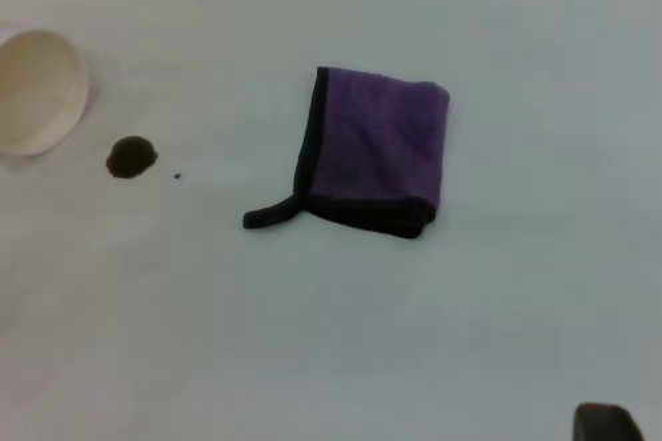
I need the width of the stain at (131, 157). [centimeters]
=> 3.5 cm
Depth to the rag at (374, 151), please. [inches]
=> 22.6 in
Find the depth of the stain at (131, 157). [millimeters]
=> 584 mm
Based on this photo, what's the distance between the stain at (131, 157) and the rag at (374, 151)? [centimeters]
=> 17.5 cm
